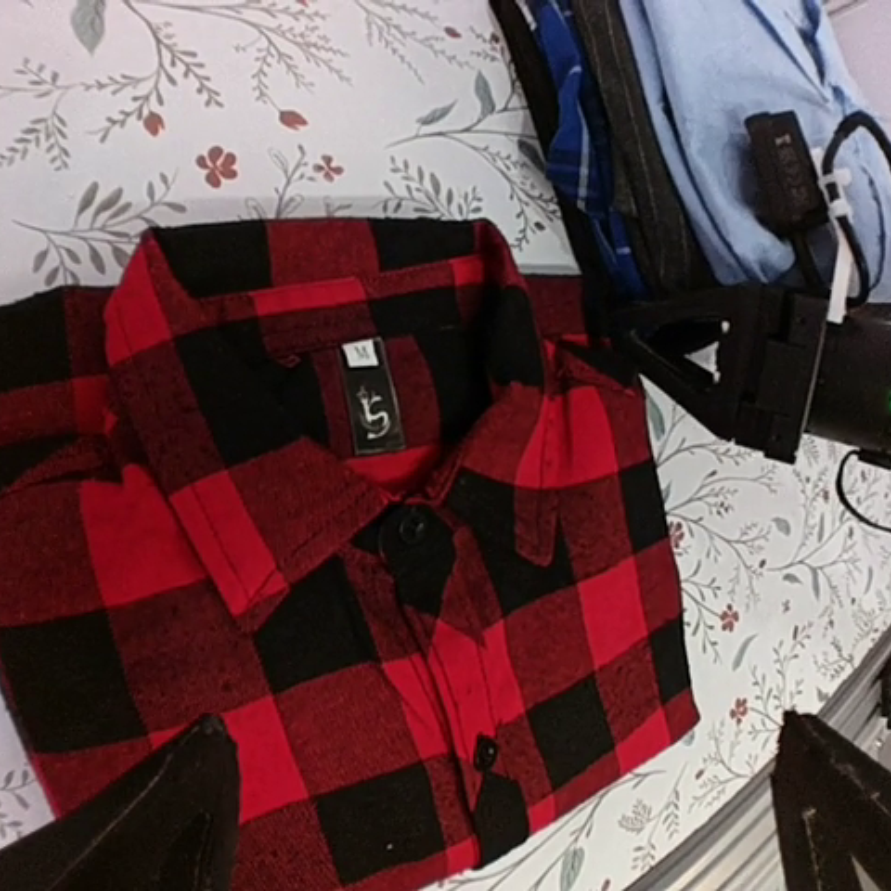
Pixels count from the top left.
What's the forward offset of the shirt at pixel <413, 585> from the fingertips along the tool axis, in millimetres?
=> 97 millimetres
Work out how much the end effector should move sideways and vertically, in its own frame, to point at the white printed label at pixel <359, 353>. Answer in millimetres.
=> 47 millimetres to the left, 26 millimetres up
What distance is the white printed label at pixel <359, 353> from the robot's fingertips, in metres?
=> 0.14 metres
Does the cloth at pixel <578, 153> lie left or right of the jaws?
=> right
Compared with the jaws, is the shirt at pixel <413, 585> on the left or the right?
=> left
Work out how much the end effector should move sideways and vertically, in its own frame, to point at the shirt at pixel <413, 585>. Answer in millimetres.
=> 30 millimetres to the left, 42 millimetres down
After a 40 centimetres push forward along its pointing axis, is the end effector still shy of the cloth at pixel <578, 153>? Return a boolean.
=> false
